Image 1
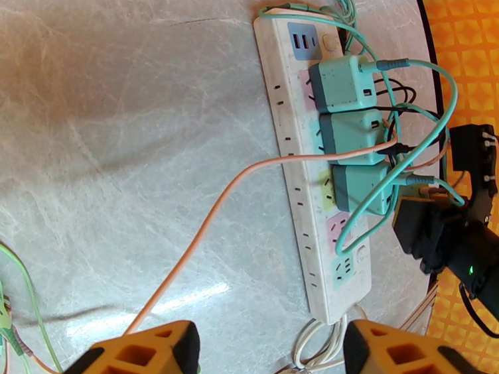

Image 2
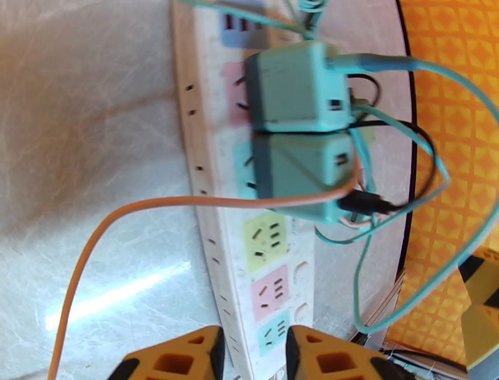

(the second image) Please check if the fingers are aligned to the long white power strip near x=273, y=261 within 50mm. Yep
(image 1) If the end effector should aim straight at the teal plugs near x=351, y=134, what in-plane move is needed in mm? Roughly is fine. Right: 61mm and up: 31mm
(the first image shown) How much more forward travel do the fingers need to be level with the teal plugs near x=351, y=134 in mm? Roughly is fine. 137mm
